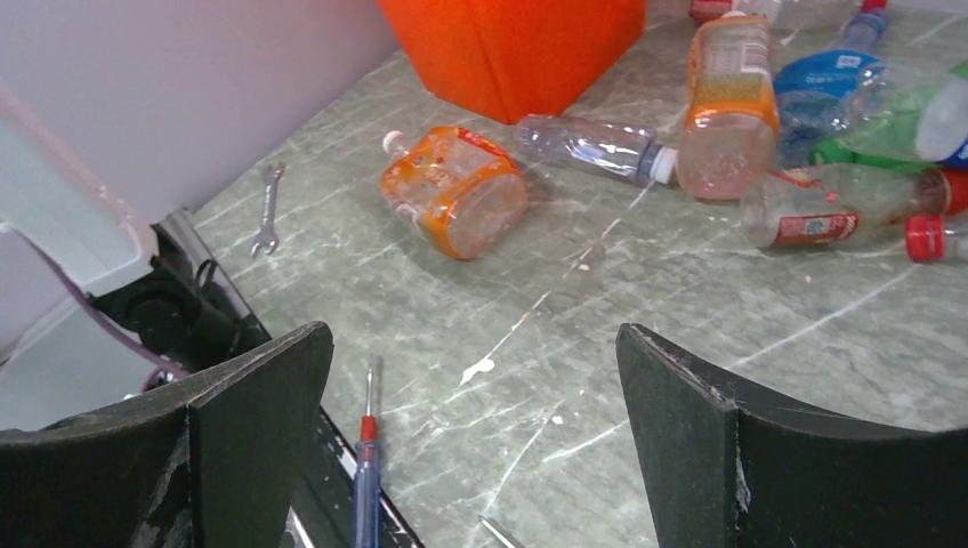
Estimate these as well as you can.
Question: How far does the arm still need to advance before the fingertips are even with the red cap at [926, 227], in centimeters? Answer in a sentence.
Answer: The axial distance from the jaws to the red cap at [926, 227] is 17.3 cm.

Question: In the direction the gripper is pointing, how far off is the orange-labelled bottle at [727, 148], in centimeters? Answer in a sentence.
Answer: The fingertips would draw level with the orange-labelled bottle at [727, 148] after a forward move of 24.5 cm.

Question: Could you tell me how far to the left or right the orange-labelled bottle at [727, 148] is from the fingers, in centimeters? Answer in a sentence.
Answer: The sideways correction needed to align the end effector with the orange-labelled bottle at [727, 148] is 19.1 cm right.

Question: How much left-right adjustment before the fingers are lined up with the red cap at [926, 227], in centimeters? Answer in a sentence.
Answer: The arm's lateral step to align the jaws with the red cap at [926, 227] is 32.0 cm right.

